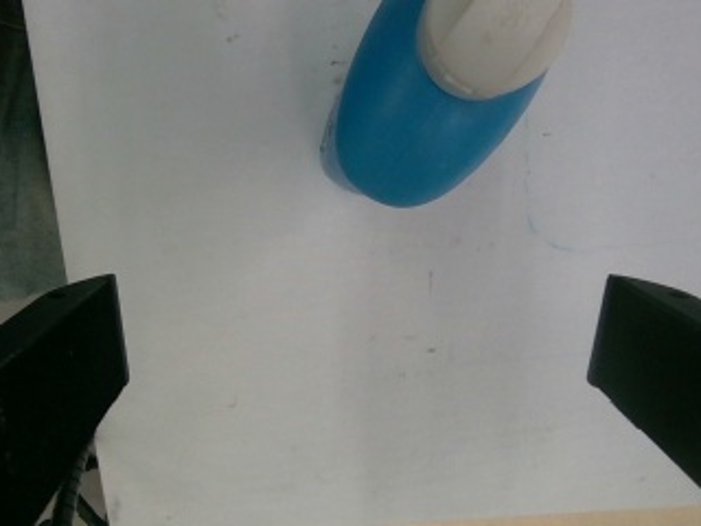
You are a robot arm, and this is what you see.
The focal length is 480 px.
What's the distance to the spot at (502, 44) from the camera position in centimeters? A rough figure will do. Estimated at 11 centimeters.
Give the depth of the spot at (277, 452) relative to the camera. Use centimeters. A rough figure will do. About 33 centimeters.
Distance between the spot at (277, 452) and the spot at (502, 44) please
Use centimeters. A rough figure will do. Best guess: 29 centimeters.
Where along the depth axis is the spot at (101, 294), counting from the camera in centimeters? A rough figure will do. The depth is 8 centimeters.
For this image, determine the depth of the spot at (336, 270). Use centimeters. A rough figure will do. Maybe 31 centimeters.
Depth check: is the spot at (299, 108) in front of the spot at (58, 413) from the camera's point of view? no
